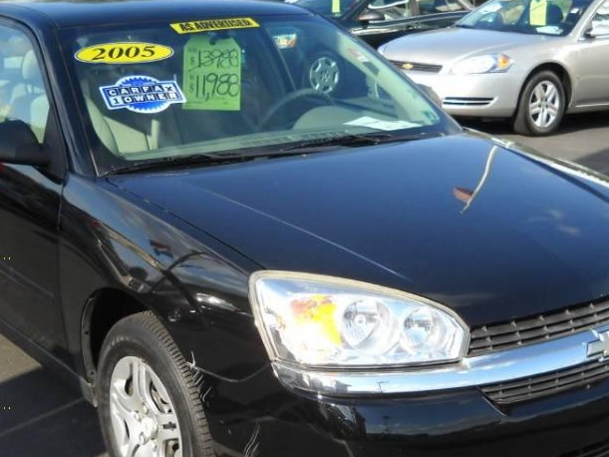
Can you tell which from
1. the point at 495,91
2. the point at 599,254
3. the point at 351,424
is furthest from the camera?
the point at 495,91

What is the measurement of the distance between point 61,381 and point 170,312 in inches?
46.5

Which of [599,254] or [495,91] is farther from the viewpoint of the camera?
[495,91]

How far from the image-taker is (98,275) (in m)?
3.89

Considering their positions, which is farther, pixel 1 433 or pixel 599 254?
pixel 1 433

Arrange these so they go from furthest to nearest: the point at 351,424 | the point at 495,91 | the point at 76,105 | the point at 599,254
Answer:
the point at 495,91
the point at 76,105
the point at 599,254
the point at 351,424

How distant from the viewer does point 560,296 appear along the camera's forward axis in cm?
340

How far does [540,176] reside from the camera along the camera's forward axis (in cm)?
431

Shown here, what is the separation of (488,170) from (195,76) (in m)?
1.24

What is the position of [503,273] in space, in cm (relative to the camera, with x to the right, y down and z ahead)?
(60, 14, 343)

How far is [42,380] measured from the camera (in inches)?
203

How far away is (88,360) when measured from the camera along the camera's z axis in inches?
163

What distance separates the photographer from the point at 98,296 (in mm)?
3963

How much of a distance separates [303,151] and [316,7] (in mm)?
11241

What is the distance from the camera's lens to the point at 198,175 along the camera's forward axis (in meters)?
4.10

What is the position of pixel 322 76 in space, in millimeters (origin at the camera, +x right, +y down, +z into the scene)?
(77, -659, 4978)

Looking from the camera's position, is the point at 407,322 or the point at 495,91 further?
the point at 495,91

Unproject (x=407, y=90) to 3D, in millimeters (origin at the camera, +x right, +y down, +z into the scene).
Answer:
(463, -623, 5189)

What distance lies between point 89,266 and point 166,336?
0.54m

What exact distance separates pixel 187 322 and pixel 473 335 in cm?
86

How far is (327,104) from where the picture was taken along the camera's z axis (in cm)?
487

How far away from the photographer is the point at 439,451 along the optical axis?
3127mm

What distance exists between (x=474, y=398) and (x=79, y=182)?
1.72 metres
